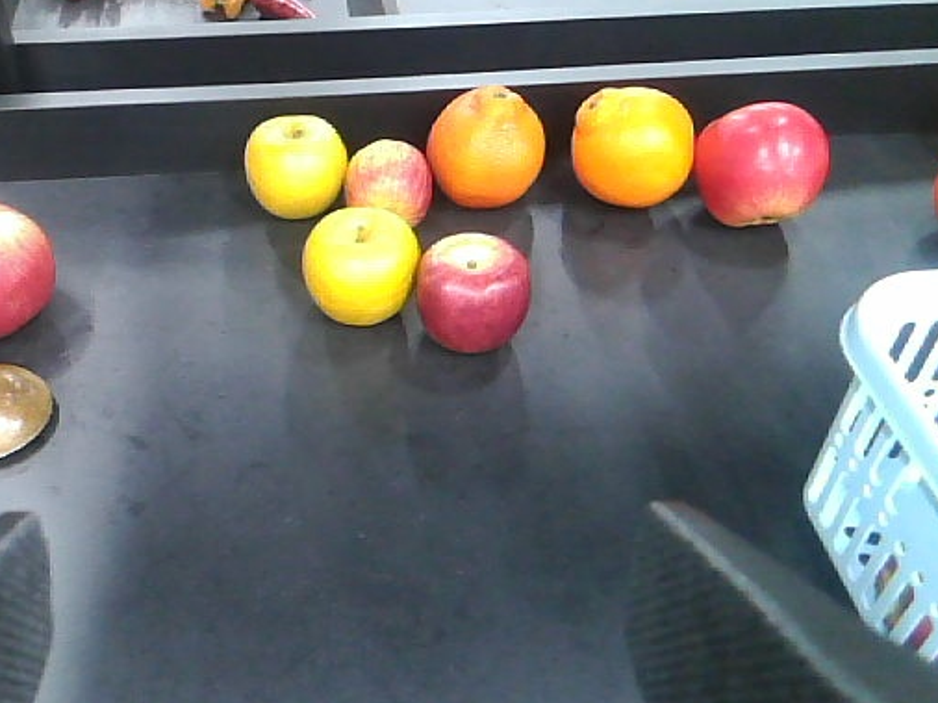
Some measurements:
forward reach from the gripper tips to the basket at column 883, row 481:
0.28 metres
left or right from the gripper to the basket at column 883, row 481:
right
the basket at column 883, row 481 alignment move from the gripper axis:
right: 0.26 metres, down: 0.15 metres
